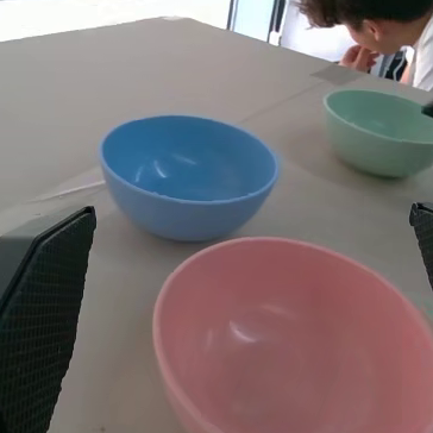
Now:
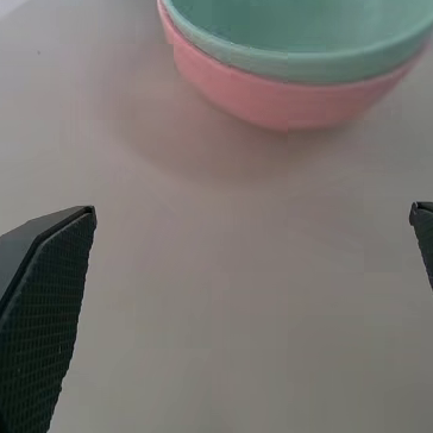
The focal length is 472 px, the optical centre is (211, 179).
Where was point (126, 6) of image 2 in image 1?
[117, 279]
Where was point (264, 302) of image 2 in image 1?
out of view
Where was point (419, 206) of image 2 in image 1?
on the gripper
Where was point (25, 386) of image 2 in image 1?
on the gripper
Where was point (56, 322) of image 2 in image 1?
on the gripper
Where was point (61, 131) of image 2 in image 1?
out of view
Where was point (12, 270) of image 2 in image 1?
on the gripper
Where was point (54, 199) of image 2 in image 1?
out of view
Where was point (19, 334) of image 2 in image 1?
on the gripper
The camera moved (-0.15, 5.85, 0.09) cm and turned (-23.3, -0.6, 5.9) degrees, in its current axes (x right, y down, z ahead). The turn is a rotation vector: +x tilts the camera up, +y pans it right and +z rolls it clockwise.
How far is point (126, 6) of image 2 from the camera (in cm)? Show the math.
Match in image 1: (117, 279)
Lens distortion: small
Corrected for the turn = (117, 279) rotated by (23.3, 0.6, -5.9) degrees = (123, 94)
Disparity in y = 94 - 6 = 88 px
Pixels from centre = 94 - 179 = -85 px
Depth = (focal length * move down - pixels from centre * move ahead) / disparity = (472 * 5.85 - (-85) * 0.09) / 88 = (2761.2 - (-7.65)) / 88 = 2768.85 / 88 = 31.5 cm
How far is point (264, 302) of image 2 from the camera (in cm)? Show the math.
Match in image 1: out of view, so can't triangulate
Depth by eye: about 18.7 cm
